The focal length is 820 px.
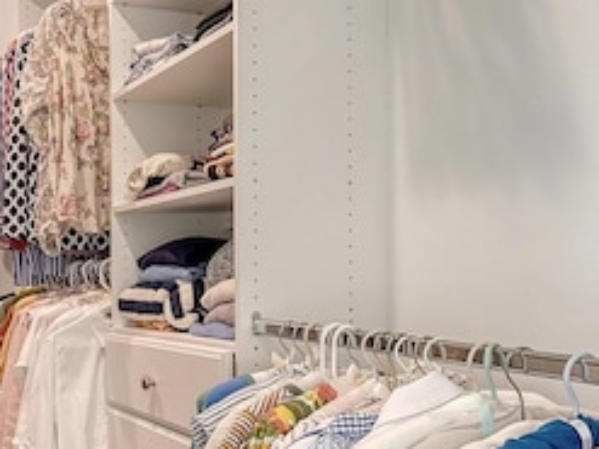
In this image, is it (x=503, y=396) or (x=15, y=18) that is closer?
(x=503, y=396)

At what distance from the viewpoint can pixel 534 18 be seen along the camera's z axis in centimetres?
153

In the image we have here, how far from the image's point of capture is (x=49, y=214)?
239cm

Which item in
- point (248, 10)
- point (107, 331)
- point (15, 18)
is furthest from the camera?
point (15, 18)

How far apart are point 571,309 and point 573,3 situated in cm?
49

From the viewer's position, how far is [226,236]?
227 centimetres

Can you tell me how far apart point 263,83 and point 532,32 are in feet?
1.54

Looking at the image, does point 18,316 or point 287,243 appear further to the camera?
point 18,316

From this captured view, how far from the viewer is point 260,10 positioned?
1.64 m

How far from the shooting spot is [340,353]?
4.99 ft

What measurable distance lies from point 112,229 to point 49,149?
44 centimetres

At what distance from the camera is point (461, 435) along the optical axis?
3.45 feet

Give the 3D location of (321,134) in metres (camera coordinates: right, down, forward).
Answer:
(0.04, -0.18, 1.70)

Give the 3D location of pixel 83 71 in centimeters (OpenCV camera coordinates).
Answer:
(-65, -46, 242)

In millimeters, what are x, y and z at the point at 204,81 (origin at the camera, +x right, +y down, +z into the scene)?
(-237, -348, 2032)

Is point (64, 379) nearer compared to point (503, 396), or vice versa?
point (503, 396)

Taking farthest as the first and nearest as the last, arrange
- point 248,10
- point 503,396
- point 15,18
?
point 15,18 → point 248,10 → point 503,396

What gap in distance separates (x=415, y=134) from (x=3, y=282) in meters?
1.96

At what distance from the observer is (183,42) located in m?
1.99

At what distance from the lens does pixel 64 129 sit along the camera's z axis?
2364 mm

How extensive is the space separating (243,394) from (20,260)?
188 centimetres

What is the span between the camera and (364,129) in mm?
1761

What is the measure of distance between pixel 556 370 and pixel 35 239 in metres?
1.94
